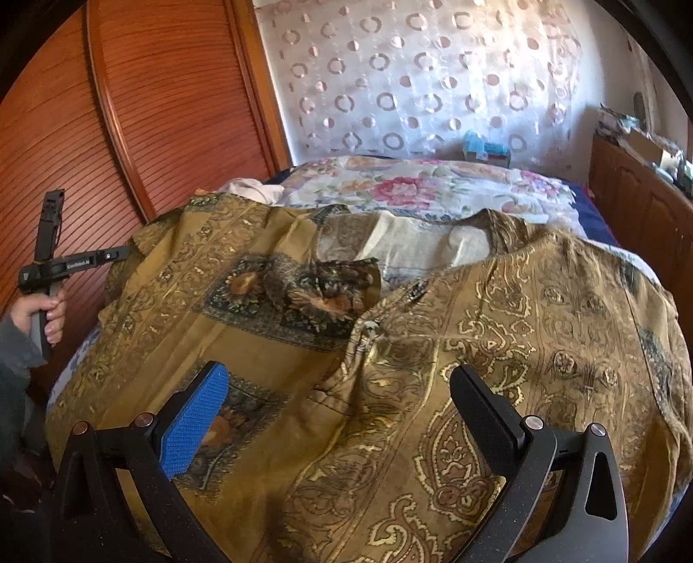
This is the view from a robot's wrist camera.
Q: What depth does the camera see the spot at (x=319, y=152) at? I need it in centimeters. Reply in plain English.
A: Roughly 202.3 centimeters from the viewpoint.
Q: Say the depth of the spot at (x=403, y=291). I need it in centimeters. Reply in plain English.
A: About 18.2 centimeters from the camera.
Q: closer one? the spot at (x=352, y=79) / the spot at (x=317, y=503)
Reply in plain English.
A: The spot at (x=317, y=503) is the nearer one.
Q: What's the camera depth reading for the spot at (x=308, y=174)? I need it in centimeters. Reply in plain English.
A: Maybe 119.3 centimeters.
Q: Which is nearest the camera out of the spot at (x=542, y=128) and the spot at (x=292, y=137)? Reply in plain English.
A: Closer: the spot at (x=542, y=128)
